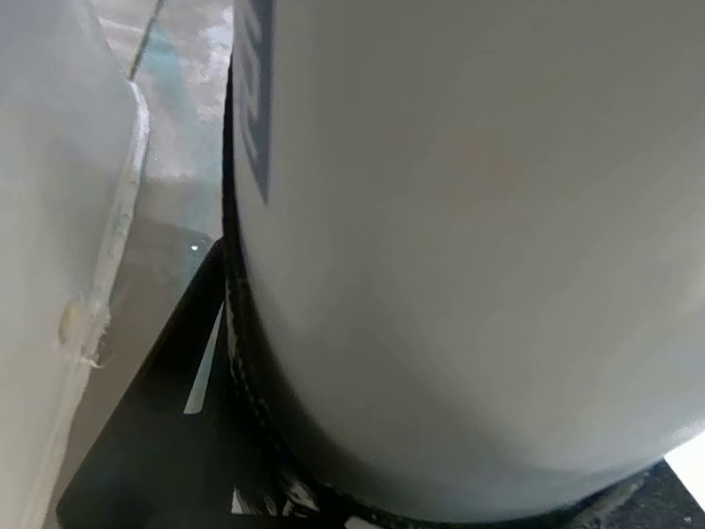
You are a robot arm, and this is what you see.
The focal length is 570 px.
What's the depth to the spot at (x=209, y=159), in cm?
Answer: 26.7 centimeters
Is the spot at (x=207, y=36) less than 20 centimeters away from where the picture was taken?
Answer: No
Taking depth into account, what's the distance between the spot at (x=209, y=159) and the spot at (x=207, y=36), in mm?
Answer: 72 millimeters
